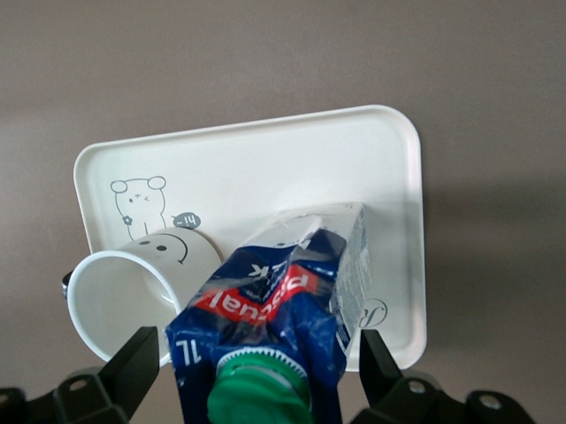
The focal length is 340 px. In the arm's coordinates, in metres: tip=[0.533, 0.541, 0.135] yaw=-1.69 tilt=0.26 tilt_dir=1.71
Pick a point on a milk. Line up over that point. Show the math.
Milk: at (273, 291)
Where the gripper would land: (262, 337)
Offset right in the picture ~ 0.013 m
Offset up in the picture ~ 0.035 m
Picture right, in the arm's axes = (cos(yaw), sin(yaw)) = (cos(-1.69), sin(-1.69)) = (-0.119, -0.993)
Picture up, in the arm's axes = (-sin(yaw), cos(yaw)) = (0.993, -0.119)
Move = offset right * picture right + offset up * picture up = 0.013 * (-0.119, -0.993) + 0.035 * (0.993, -0.119) = (0.033, -0.017) m
Target = tip + move = (0.533, 0.541) + (0.033, -0.017) = (0.566, 0.524) m
Distance to move = sqrt(0.033**2 + (-0.017)**2) = 0.037 m
Already lined up (within 0.02 m)? 0.037 >= 0.02, so no
